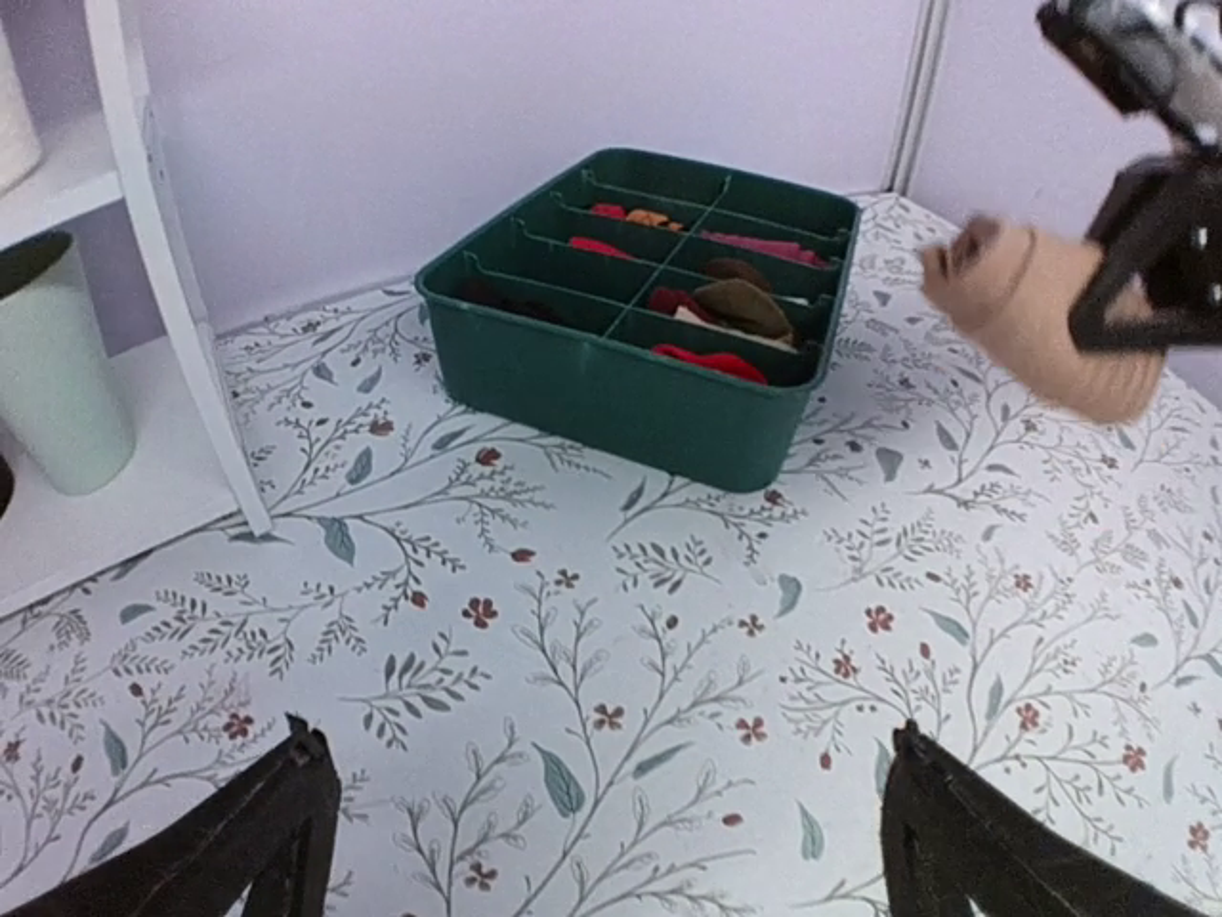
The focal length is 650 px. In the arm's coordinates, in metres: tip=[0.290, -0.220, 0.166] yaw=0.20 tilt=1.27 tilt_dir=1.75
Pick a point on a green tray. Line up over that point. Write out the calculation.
Green tray: pixel (587, 383)
Going straight down, the gripper lands at: (579, 903)
Gap right in the picture ≈ -0.003 m
Gap up in the picture ≈ 0.242 m
Picture right, in the arm's axes = (cos(yaw), sin(yaw)) = (cos(0.20), sin(0.20)) = (0.980, 0.199)
Picture up, in the arm's axes = (-sin(yaw), cos(yaw)) = (-0.199, 0.980)
Move = gap right × picture right + gap up × picture up = -0.003 × (0.980, 0.199) + 0.242 × (-0.199, 0.980) = (-0.051, 0.237) m
New position = tip + move = (0.290, -0.220) + (-0.051, 0.237) = (0.239, 0.017) m
Length of the move = √((-0.051)² + 0.237²) = 0.242 m
Lined up already (within 0.02 m)? 0.242 ≥ 0.02, so no
